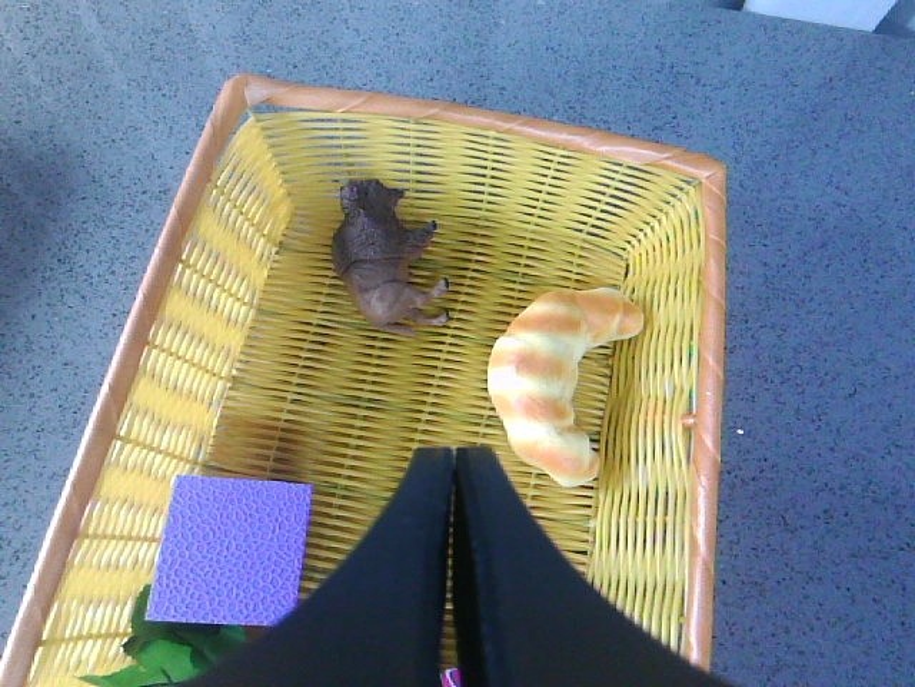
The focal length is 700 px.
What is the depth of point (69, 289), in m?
0.428
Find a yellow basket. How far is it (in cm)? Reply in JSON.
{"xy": [249, 371], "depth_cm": 39.7}
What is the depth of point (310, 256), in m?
0.423
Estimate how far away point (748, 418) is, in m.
0.415
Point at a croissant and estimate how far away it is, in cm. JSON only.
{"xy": [532, 378], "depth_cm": 36.6}
